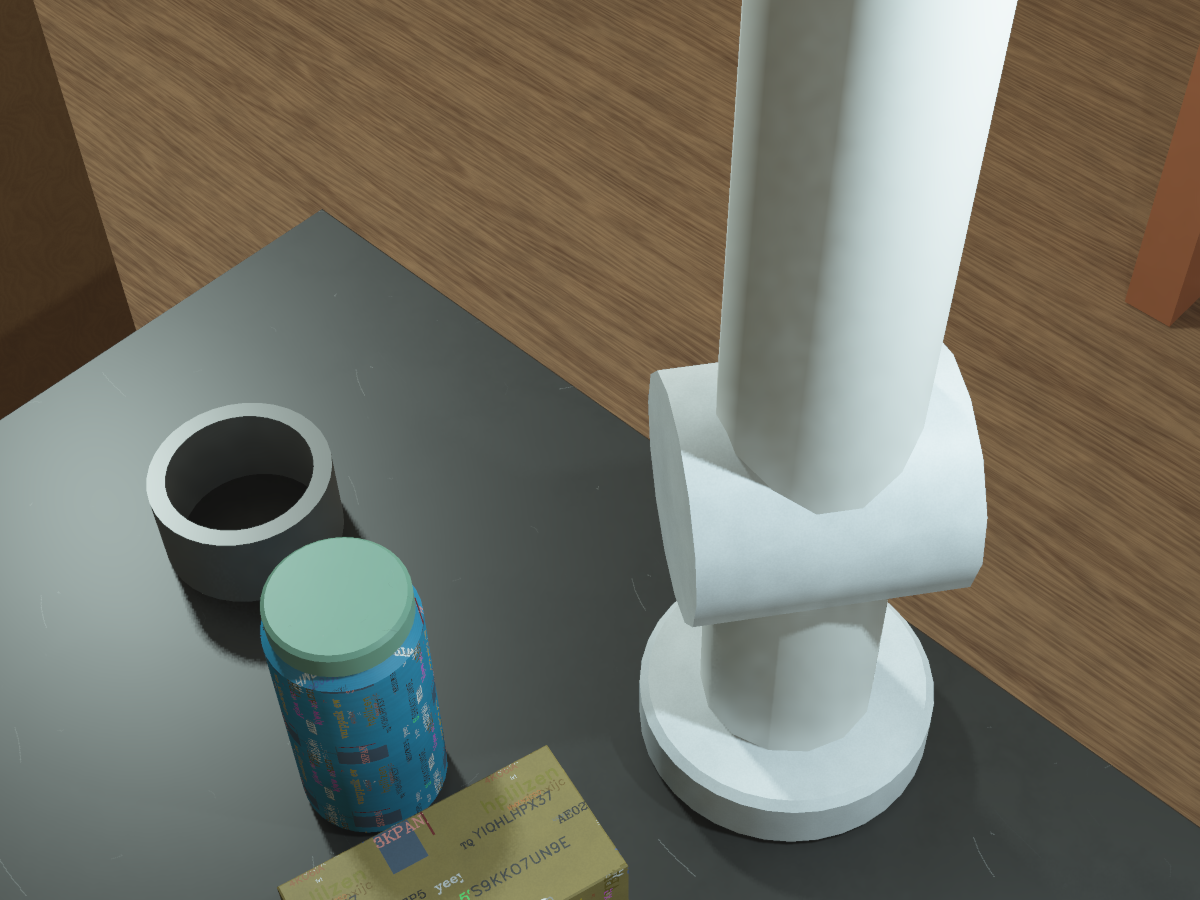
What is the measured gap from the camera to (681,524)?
27.84 inches

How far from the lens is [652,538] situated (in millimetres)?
945

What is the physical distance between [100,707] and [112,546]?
0.10 meters

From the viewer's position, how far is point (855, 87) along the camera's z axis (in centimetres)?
51.5

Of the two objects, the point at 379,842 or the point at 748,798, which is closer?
the point at 379,842

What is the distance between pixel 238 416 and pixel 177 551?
8.0cm

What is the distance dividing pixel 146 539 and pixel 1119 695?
132.7 cm

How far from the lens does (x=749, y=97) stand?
0.55m

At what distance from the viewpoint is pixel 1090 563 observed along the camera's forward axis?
2.09 metres

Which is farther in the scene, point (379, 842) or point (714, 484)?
point (379, 842)

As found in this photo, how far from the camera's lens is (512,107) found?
2.65 meters

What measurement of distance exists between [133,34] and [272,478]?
199.3 centimetres

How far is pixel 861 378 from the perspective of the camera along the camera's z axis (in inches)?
24.37

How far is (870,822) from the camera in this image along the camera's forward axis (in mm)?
835

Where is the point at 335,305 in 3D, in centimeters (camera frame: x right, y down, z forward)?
(-15.7, -8.6, 106.1)

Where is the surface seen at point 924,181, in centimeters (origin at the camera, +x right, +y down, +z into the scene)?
(9.9, -8.2, 54.6)

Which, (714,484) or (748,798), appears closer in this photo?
(714,484)

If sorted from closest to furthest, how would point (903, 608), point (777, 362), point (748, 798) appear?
1. point (777, 362)
2. point (748, 798)
3. point (903, 608)

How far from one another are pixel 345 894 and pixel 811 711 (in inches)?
8.55

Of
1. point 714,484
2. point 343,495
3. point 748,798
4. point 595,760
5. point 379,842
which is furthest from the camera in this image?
point 343,495

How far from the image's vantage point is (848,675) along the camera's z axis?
2.568 ft

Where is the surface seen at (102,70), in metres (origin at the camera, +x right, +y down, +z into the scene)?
(-0.756, -0.577, 2.719)

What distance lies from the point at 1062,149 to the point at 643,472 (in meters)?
1.77
